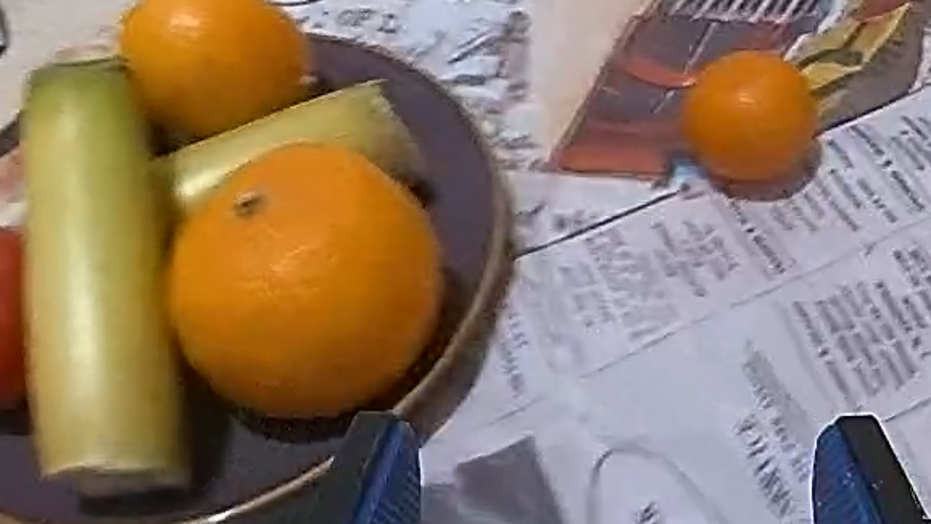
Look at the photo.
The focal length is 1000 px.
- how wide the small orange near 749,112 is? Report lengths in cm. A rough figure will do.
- 4 cm
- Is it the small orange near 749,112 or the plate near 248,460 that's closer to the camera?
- The plate
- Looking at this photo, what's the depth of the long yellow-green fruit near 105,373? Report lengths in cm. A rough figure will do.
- 20 cm
